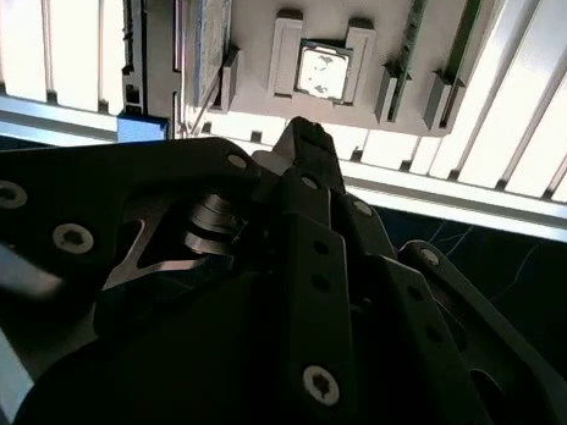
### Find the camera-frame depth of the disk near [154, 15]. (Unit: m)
It's roughly 0.173m from the lens.

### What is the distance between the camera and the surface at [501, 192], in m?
The surface at [501, 192] sits about 0.395m away.

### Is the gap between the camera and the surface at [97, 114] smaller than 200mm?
No.

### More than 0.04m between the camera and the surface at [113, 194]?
Yes.

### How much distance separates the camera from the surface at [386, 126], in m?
It's roughly 0.357m from the lens.

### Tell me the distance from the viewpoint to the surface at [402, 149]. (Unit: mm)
Depth: 376mm.

